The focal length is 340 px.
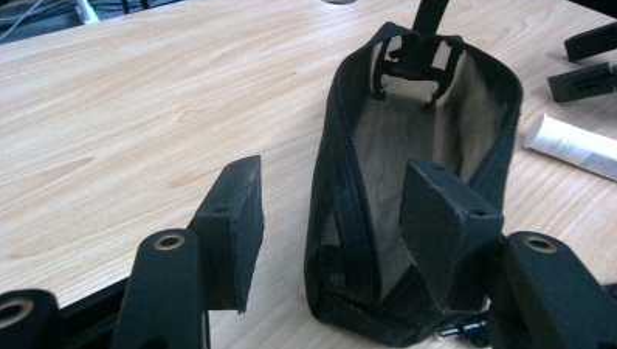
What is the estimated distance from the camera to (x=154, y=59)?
0.307 metres

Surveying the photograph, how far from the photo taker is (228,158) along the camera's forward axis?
23.3 centimetres

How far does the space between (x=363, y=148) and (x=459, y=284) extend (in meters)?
0.175

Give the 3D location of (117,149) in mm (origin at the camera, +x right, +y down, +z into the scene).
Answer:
(-135, -17, 233)

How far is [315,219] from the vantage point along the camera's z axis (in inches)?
5.32

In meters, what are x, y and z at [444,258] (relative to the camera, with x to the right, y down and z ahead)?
(0.032, 0.020, 0.080)

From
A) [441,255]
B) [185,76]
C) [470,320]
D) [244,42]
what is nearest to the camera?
[441,255]

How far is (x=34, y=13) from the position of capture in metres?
1.515

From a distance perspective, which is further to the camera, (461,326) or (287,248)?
(287,248)

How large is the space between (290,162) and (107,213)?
119 mm

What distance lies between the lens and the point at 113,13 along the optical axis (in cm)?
157.3

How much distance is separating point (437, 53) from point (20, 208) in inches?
11.47

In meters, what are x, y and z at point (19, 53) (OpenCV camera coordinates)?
(-0.267, -0.112, 0.304)

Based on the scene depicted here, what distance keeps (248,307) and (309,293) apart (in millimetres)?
34

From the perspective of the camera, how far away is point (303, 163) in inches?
9.21

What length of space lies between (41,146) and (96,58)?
0.114m

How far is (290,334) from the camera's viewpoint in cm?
16.3

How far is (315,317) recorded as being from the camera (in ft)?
0.547

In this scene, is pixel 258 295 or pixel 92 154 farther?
pixel 92 154

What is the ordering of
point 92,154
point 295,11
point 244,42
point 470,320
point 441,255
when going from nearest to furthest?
point 441,255 → point 470,320 → point 92,154 → point 244,42 → point 295,11

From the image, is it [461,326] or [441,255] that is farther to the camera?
[461,326]

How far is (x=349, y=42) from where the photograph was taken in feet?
1.120

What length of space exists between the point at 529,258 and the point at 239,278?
0.061 m
